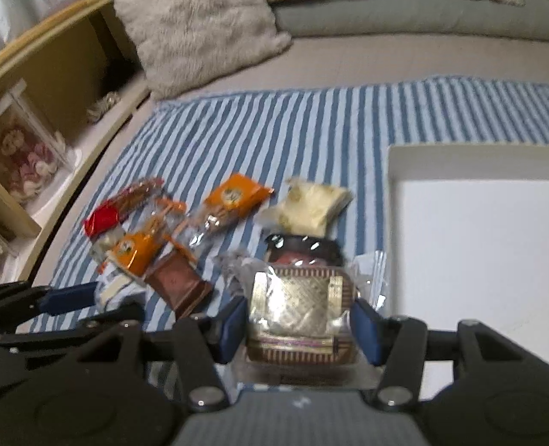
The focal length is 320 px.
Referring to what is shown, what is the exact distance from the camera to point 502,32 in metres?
0.56

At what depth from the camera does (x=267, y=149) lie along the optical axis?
45.8 centimetres

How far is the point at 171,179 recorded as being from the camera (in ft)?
1.52

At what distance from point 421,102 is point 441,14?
43.8 cm

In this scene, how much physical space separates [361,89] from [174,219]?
0.36 meters

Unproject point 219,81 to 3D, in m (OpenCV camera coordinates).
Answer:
(-0.135, -0.333, 0.690)

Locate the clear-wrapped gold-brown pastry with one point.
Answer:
(297, 304)

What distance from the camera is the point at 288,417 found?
0.167 ft

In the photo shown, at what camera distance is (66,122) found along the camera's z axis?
2.296ft

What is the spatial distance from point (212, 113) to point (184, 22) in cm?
26.0

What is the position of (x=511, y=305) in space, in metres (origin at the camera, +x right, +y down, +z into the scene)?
(0.214, 0.075, 0.222)

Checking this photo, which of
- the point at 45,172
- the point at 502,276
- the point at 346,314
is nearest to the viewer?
the point at 346,314

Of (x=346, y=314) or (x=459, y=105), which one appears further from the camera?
(x=459, y=105)

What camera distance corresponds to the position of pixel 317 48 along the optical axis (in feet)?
2.32

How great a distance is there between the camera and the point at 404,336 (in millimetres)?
79

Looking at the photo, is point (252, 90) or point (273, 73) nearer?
point (252, 90)

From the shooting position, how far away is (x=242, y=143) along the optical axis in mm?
480

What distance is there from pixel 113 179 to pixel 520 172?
0.60 m
